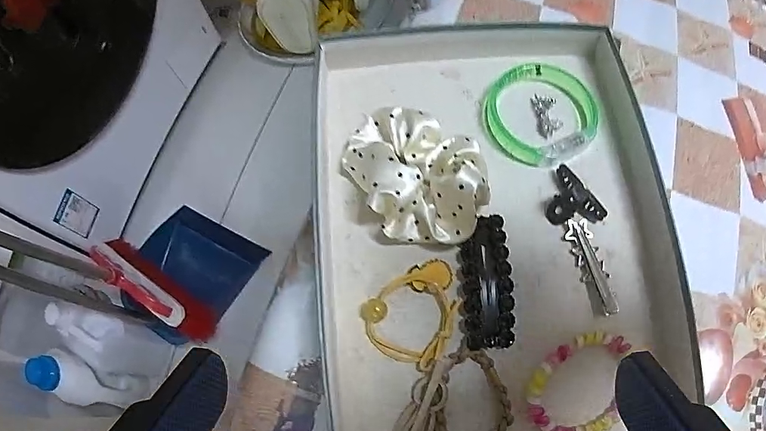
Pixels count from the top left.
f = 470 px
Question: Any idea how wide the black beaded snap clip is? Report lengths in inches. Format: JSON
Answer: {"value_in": 1.2}

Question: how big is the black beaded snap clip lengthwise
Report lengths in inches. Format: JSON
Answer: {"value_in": 3.2}

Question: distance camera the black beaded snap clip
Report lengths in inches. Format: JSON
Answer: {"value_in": 10.5}

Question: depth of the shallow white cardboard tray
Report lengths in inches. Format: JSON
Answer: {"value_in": 10.6}

